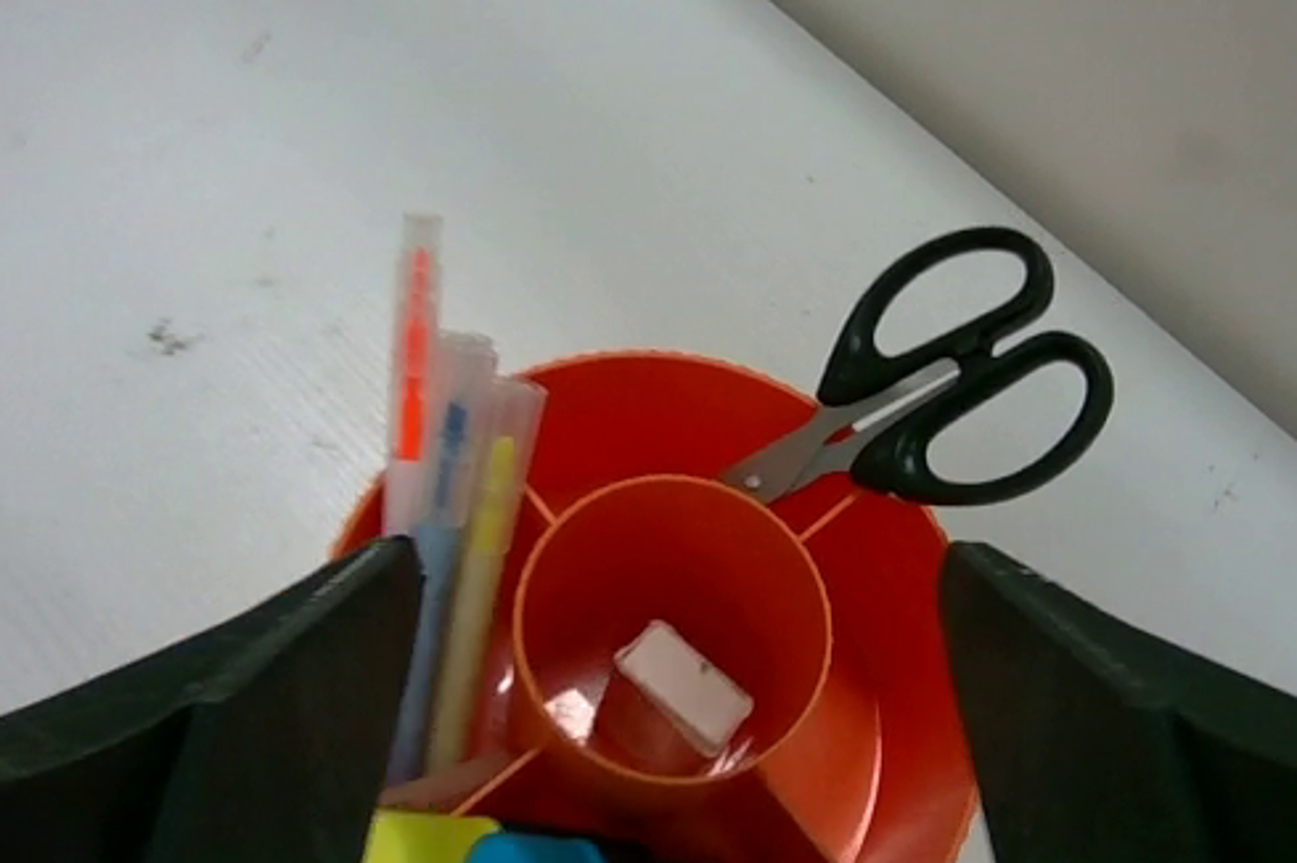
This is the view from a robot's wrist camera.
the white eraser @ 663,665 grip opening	15 millimeters.
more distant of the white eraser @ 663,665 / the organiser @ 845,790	The organiser.
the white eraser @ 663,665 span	29 millimeters.
